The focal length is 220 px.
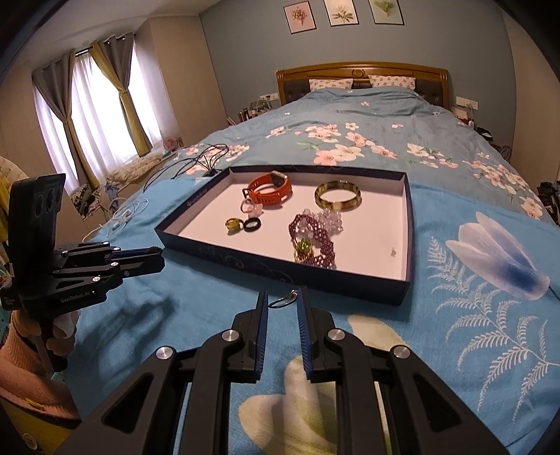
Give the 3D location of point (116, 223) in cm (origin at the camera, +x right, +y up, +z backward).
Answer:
(-38.1, 4.5, -38.8)

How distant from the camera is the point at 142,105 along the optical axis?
180.0cm

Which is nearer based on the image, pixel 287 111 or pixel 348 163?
pixel 348 163

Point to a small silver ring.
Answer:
[284,300]

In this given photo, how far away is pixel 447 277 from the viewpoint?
0.153 metres

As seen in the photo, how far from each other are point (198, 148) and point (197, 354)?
48.68 inches

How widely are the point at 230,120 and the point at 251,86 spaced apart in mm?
607

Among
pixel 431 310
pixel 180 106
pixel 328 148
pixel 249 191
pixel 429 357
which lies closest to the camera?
pixel 429 357

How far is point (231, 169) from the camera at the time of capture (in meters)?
0.374

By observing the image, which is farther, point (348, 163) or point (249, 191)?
point (348, 163)

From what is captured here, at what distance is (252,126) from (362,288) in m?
1.318

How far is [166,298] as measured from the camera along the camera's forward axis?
0.204 metres

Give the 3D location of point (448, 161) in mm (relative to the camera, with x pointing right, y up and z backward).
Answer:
(552, 268, -514)

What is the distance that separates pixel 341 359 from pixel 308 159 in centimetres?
53.2

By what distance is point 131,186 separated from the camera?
5.738 ft

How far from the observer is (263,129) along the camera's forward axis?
1.048m

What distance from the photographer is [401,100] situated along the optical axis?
1.206 metres

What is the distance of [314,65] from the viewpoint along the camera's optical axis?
1635mm
